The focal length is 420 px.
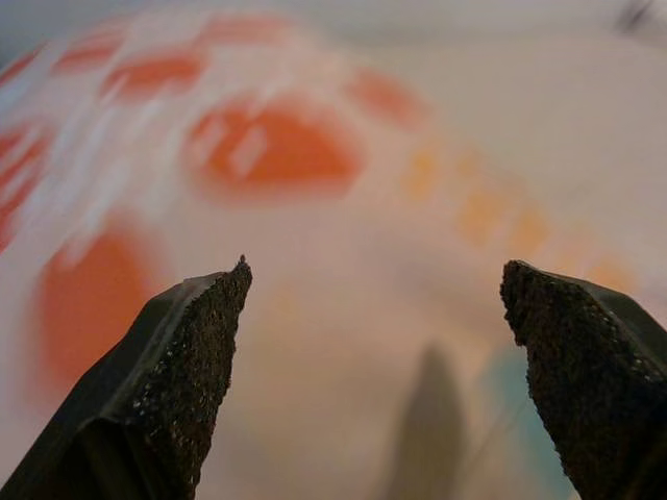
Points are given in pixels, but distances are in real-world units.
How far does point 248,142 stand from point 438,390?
12.7 cm

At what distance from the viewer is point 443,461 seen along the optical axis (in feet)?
0.374

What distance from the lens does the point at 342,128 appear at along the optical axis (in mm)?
195

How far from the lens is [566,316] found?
0.080m

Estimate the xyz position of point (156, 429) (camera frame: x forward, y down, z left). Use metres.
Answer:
(0.061, 0.026, 0.026)

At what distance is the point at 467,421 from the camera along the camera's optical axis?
11.9cm

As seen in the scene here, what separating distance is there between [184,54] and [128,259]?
0.523 feet

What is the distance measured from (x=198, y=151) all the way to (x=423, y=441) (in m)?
0.143

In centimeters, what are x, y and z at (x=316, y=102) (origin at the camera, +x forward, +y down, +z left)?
(20.9, -7.2, 1.0)

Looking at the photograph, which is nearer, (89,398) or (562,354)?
(89,398)

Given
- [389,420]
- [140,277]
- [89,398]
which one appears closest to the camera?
[89,398]

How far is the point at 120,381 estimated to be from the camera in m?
0.061

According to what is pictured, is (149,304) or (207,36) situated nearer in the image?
(149,304)

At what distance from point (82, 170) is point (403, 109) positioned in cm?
16.1

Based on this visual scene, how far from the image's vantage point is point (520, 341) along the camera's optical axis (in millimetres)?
101

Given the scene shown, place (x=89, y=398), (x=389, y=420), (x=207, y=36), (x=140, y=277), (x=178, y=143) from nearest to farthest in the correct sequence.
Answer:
(x=89, y=398) → (x=389, y=420) → (x=140, y=277) → (x=178, y=143) → (x=207, y=36)

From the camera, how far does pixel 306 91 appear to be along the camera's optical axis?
0.708 ft

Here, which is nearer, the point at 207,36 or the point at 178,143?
the point at 178,143

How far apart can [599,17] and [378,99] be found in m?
0.995

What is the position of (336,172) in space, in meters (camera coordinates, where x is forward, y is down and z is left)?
(0.172, -0.030, 0.000)

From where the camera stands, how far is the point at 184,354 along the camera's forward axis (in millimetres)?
69

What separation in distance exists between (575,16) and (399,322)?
3.519ft

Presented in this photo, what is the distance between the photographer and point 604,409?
67mm
